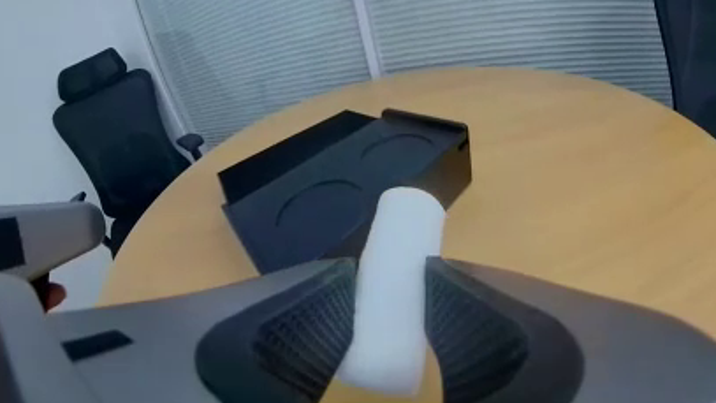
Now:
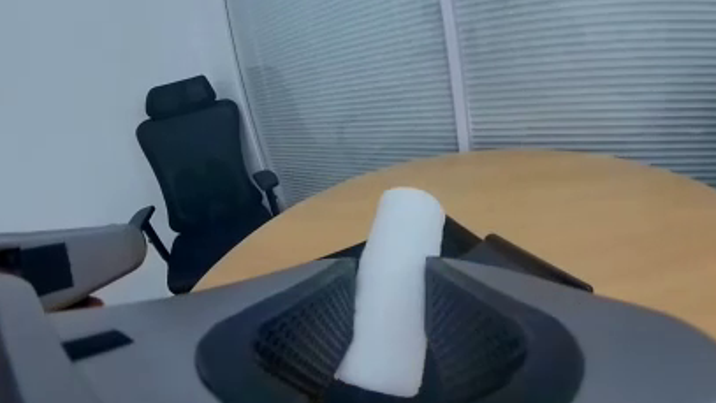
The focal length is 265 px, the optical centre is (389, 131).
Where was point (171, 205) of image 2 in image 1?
[101, 190]
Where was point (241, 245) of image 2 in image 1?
[172, 188]
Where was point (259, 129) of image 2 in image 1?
[175, 92]
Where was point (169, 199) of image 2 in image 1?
[98, 184]
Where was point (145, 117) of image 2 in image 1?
[59, 102]
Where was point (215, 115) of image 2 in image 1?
[130, 87]
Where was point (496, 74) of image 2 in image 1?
[399, 14]
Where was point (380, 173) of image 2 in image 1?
[298, 113]
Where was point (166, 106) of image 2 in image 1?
[78, 87]
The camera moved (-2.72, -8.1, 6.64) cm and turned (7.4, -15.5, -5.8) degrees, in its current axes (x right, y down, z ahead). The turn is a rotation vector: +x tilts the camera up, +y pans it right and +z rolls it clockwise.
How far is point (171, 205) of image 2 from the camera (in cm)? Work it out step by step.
In image 1: (101, 190)
Lens distortion: too large to triangulate
Estimated depth ≈ 100.5 cm
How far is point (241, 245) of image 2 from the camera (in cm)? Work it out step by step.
In image 1: (172, 188)
Lens distortion: too large to triangulate
Estimated depth ≈ 44.3 cm
